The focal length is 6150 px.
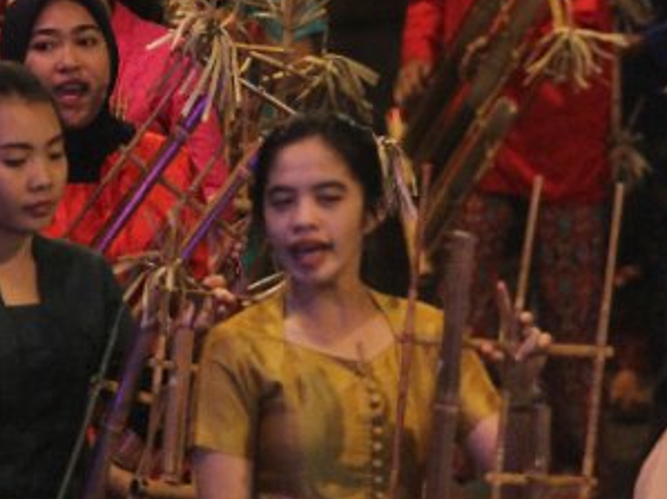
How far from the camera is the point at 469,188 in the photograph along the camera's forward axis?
1097 cm

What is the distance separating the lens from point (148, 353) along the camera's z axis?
8676 mm

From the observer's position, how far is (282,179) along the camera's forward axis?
8452mm

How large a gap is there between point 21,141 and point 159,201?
121cm

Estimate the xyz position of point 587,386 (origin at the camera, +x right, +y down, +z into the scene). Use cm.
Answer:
(58, 31, 1408)

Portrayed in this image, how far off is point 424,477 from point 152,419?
1.69 ft

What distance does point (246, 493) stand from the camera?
8420 millimetres

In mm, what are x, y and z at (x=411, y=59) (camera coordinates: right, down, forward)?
(179, -438, 14134)

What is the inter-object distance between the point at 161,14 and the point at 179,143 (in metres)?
2.00

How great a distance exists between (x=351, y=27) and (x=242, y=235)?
7.13 m

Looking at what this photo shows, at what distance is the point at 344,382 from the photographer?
843cm

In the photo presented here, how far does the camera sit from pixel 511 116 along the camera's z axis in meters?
10.8

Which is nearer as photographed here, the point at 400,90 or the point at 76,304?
the point at 76,304

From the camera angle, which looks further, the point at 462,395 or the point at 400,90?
the point at 400,90

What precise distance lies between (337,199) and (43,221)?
48cm

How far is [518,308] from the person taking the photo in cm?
822

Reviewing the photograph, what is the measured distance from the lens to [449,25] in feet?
47.0

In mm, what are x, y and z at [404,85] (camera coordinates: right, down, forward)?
(160, -368, 13807)

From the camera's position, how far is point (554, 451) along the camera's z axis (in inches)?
561

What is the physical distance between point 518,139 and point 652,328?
1.20 m

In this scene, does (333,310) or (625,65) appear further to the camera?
(625,65)
